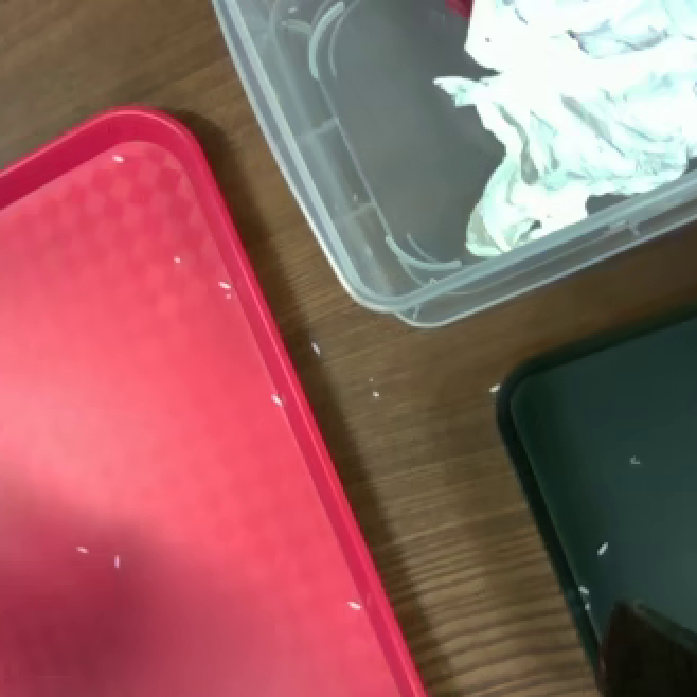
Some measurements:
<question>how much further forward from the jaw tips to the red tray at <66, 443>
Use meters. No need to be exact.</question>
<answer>0.27 meters</answer>
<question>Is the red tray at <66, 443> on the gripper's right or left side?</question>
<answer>Left</answer>
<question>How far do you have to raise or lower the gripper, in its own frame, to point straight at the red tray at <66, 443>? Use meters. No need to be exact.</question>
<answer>Down by 0.12 meters</answer>
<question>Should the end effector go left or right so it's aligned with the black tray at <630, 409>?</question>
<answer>Right</answer>
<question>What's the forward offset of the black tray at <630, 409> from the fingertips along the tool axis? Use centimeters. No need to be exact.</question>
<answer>21 centimeters</answer>
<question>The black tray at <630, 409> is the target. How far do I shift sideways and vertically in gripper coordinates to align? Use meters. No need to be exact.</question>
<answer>Right by 0.17 meters and down by 0.07 meters</answer>
